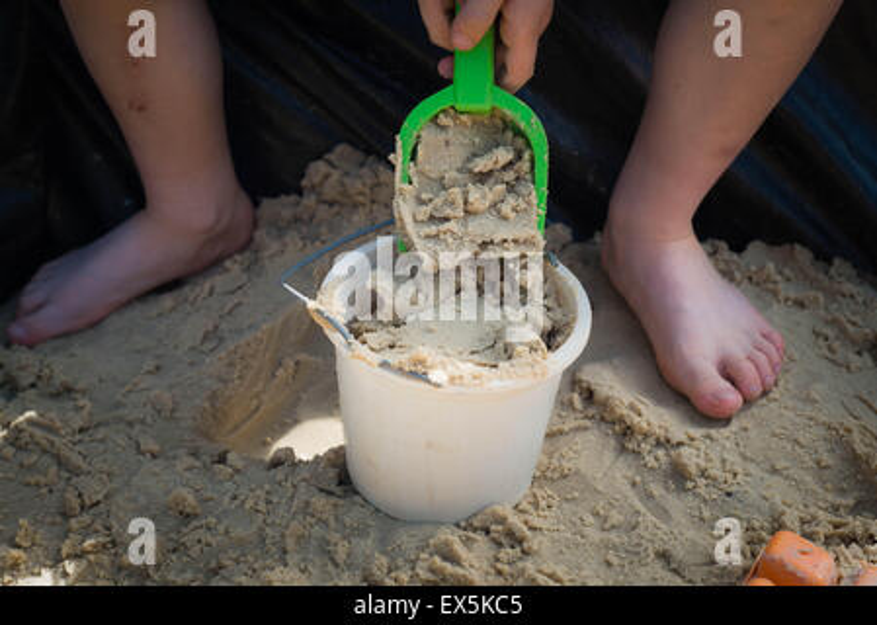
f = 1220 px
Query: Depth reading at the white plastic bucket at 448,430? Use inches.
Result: 27.3 in
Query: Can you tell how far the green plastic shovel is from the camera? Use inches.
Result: 28.9 in
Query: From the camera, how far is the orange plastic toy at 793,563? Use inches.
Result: 26.6 in
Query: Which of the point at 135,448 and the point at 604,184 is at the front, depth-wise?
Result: The point at 135,448
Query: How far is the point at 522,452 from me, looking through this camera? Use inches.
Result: 28.6 in
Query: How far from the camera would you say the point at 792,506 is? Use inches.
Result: 29.5 in
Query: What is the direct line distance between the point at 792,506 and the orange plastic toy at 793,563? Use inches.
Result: 3.1 in
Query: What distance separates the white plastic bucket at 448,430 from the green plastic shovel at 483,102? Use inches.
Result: 7.8 in
